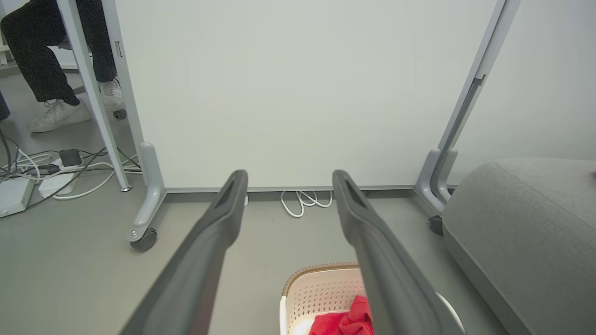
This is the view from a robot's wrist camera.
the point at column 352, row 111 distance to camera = 691 millimetres
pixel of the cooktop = cooktop not visible
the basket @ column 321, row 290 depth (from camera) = 480 millimetres
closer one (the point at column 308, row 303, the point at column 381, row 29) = the point at column 308, row 303
